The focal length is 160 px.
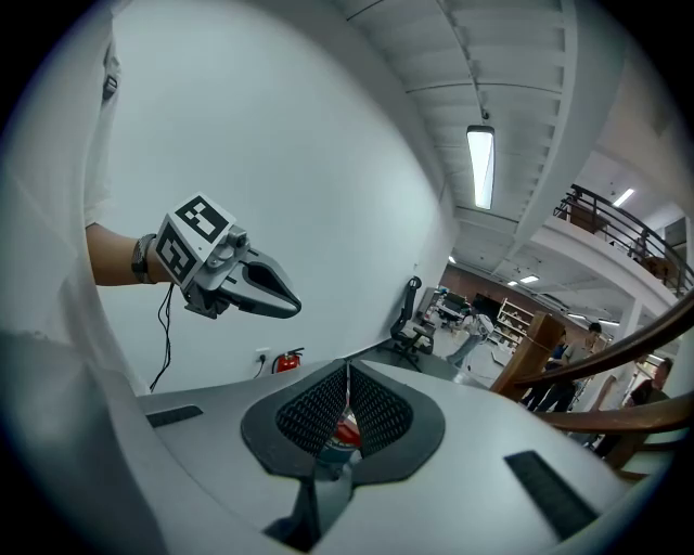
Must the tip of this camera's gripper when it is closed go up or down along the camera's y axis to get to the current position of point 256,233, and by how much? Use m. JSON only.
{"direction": "up", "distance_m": 0.255}

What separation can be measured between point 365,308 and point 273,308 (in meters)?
1.417

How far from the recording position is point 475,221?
7.524 ft

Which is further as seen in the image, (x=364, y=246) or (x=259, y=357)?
(x=364, y=246)

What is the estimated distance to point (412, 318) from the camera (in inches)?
117.66

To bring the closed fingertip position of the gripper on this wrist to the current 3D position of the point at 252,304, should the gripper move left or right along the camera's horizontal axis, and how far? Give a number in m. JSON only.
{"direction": "left", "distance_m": 0.113}

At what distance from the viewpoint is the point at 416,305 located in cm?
281.4

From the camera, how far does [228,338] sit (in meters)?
0.713

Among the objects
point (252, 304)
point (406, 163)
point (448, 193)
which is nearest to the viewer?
point (252, 304)

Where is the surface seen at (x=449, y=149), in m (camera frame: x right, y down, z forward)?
(1.030, -1.359, 1.285)

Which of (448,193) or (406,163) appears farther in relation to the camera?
(448,193)

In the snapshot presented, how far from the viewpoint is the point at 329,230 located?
0.921 m

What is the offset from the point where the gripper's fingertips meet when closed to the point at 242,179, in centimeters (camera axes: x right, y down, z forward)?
(-41.8, -44.7, 41.2)

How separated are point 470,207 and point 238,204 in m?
3.102

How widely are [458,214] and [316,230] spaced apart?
2.769m

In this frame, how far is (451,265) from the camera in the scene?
5844mm

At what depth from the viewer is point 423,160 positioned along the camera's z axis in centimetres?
128.8

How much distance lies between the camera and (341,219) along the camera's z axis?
0.949m

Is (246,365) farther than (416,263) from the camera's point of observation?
No

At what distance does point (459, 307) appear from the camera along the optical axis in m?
4.807

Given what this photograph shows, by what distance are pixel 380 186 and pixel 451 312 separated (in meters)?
5.341

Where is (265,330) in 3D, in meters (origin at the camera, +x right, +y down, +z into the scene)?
(-0.492, 0.292, 0.863)

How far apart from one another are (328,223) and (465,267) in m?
6.345

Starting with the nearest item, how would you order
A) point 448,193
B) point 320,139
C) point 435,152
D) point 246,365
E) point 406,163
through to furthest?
1. point 320,139
2. point 246,365
3. point 406,163
4. point 435,152
5. point 448,193

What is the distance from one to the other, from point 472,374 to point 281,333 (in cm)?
365.1

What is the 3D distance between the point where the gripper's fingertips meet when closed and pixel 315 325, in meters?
1.114

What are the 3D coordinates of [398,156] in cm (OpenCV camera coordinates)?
(36.6, -93.6, 105.2)
